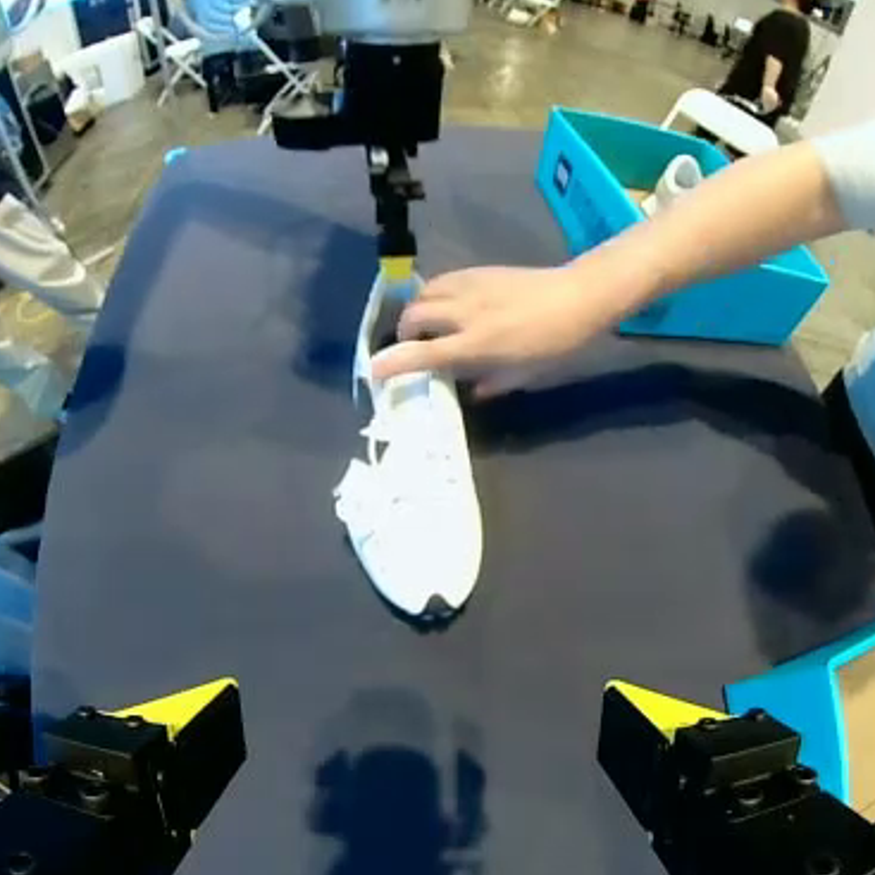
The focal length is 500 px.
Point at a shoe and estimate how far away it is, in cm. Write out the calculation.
Position in the image: (408, 511)
Endpoints: (351, 460), (466, 438)
Size in the image = sqrt((466 - 351)**2 + (460 - 438)**2) = 117 px
Real size ~ 9.3 cm
Distance = focal length * real size / size in the image = 500 * 9.3 / 117 = 39.7 cm
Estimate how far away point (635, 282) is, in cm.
33.7
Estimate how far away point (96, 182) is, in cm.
199.9
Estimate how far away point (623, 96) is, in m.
2.79
